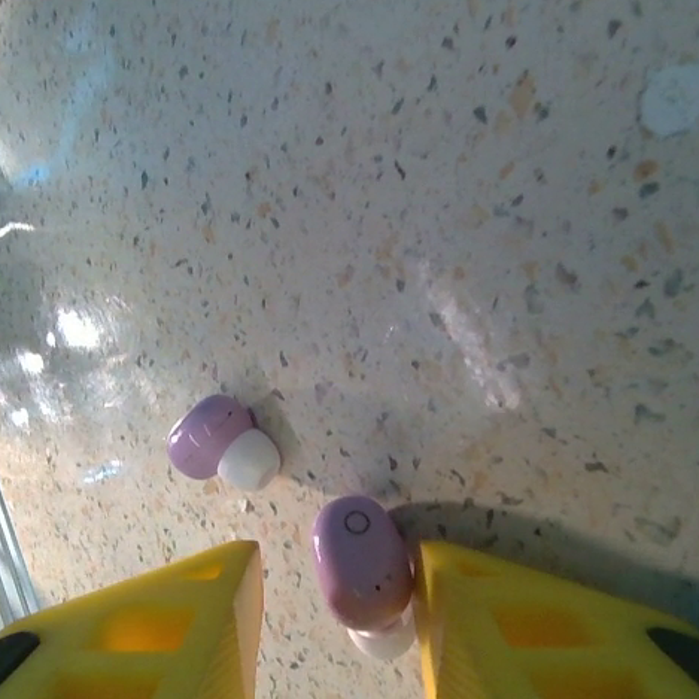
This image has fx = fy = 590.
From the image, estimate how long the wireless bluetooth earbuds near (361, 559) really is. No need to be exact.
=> 0.03 m.
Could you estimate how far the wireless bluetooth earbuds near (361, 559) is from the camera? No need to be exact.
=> 0.09 m.
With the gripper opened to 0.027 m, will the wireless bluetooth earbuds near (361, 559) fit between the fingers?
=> Yes.
